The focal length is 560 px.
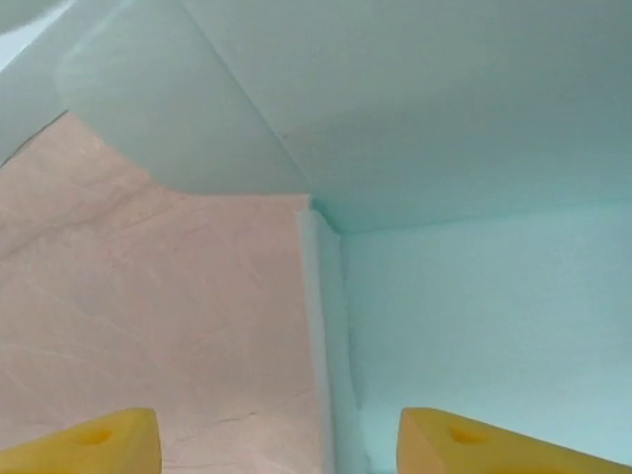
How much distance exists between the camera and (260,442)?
203mm

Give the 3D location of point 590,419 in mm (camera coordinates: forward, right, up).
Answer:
(182, 86, -57)

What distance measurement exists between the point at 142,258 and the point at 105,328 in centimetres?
3.3

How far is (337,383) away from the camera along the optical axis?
0.20 meters

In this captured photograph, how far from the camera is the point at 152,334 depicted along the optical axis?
22.2 centimetres

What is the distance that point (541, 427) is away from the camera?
0.18 metres

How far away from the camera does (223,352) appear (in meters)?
0.21

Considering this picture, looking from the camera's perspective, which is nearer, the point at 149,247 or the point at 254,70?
the point at 254,70

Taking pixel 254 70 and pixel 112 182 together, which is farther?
pixel 112 182

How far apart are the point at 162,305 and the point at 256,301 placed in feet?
0.13

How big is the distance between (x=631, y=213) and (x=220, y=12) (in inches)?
6.26

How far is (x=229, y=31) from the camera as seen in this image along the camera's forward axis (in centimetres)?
9.5

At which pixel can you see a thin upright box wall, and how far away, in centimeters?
[327,368], 19.8 centimeters

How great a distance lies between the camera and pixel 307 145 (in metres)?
0.14

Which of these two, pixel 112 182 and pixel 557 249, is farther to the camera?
pixel 112 182

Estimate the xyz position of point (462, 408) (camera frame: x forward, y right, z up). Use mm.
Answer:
(191, 48, -57)

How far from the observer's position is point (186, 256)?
0.739ft

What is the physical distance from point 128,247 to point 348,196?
11.0cm
